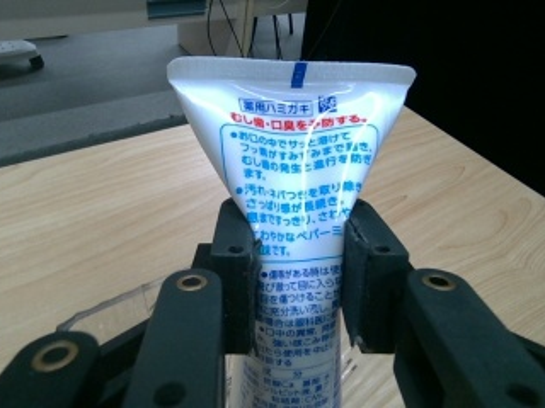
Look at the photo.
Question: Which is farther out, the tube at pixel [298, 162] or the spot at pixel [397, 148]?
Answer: The farther one is the spot at pixel [397, 148].

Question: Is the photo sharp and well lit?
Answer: Reasonably lit, but a little soft and grainy.

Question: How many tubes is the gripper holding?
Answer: The gripper is holding one tube.

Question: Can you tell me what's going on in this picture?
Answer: A black two-fingered gripper is squeezing an upright white toothpaste tube with Japanese text over a light wooden table, with a grey floor in the background.

